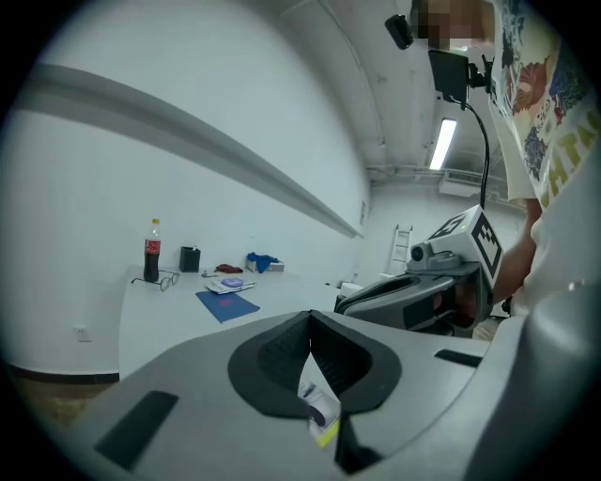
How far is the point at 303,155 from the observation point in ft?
3.72

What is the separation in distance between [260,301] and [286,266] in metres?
0.87

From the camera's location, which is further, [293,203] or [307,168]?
[293,203]

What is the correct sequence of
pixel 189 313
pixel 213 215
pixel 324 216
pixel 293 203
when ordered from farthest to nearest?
pixel 324 216, pixel 293 203, pixel 213 215, pixel 189 313

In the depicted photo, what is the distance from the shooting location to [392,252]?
327.0 centimetres

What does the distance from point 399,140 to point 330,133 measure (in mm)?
1824

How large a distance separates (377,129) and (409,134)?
772 mm

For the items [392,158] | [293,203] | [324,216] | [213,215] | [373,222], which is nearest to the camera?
[213,215]

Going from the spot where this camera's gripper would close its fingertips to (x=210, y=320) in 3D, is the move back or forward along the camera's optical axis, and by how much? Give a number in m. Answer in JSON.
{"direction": "forward", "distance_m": 0.220}

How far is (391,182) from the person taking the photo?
11.208 ft

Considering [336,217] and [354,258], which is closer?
[336,217]

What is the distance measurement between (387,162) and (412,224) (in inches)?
64.11

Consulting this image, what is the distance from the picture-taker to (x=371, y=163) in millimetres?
2890

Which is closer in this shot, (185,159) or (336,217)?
(185,159)

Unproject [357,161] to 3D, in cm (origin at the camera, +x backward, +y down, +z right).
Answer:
(-238.3, -151.0, 98.2)

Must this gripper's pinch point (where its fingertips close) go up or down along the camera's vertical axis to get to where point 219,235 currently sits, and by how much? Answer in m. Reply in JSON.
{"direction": "up", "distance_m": 0.090}

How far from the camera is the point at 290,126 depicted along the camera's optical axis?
0.94 meters

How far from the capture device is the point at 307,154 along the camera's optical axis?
3.854ft

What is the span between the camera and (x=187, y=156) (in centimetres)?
56.8

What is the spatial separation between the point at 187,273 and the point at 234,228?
413mm

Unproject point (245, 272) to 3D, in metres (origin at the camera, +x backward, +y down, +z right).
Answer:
(-0.875, 0.207, -0.387)

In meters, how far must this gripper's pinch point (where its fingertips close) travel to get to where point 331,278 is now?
2.44

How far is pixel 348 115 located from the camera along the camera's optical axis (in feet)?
5.81

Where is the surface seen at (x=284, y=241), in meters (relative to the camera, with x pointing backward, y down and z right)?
(-1.334, 0.007, -0.199)

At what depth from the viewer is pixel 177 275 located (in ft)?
1.76

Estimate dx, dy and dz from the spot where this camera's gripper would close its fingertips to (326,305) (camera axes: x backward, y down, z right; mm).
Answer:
(-501, 241, 89)

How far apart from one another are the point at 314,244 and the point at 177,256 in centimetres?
142.7
